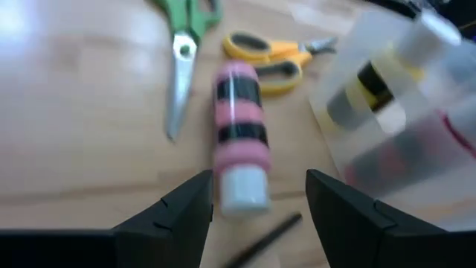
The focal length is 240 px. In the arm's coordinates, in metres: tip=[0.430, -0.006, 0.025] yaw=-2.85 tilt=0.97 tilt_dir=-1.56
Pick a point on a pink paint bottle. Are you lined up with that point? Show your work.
Pink paint bottle: pixel (242, 160)
Going straight down, the gripper lands at: (251, 187)
Error right in the image ≈ -0.005 m
Error up in the image ≈ 0.014 m
Image right, in the arm's axes = (cos(yaw), sin(yaw)) = (cos(-2.85), sin(-2.85)) = (-0.958, -0.287)
Image up, in the arm's axes = (-sin(yaw), cos(yaw)) = (0.287, -0.958)
Move = error right * image right + error up * image up = -0.005 * (-0.958, -0.287) + 0.014 * (0.287, -0.958) = (0.009, -0.012) m
New position = tip + move = (0.430, -0.006) + (0.009, -0.012) = (0.439, -0.018) m
Length of the move = sqrt(0.009^2 + (-0.012)^2) = 0.015 m
Lined up (within 0.02 m)? 0.015 < 0.02, so yes
